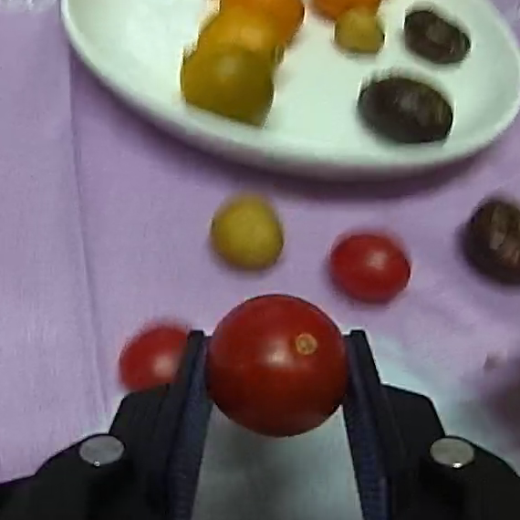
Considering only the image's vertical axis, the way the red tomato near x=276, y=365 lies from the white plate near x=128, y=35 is down.
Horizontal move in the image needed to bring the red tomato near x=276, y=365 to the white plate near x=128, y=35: left.
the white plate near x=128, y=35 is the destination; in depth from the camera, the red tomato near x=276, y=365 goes farther
